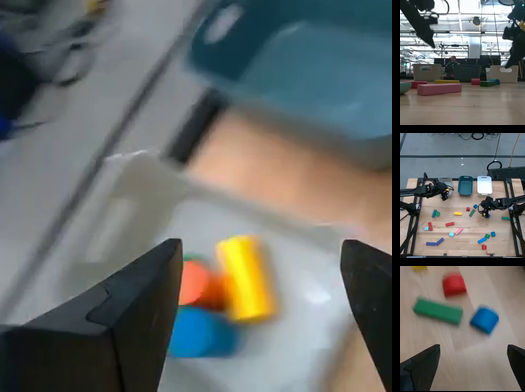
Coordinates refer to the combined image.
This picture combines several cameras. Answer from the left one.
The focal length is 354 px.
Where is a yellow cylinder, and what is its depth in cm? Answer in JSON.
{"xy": [244, 279], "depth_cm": 25.3}
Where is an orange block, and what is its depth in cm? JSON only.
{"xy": [195, 285], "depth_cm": 23.3}
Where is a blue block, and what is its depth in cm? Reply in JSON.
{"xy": [200, 334], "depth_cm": 22.0}
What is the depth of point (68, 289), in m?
0.275
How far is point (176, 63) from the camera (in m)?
1.734
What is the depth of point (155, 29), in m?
1.907
